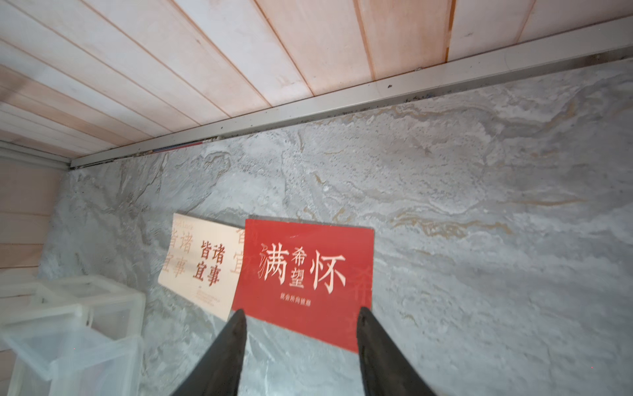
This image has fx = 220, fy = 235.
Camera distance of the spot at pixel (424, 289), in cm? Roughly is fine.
17cm
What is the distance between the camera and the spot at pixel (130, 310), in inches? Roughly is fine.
12in
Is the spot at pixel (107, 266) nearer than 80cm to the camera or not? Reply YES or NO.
YES
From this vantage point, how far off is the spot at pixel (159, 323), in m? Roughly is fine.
0.30m
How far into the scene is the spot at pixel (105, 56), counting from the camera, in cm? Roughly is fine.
26cm
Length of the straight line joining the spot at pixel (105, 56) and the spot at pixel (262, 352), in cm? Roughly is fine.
35cm
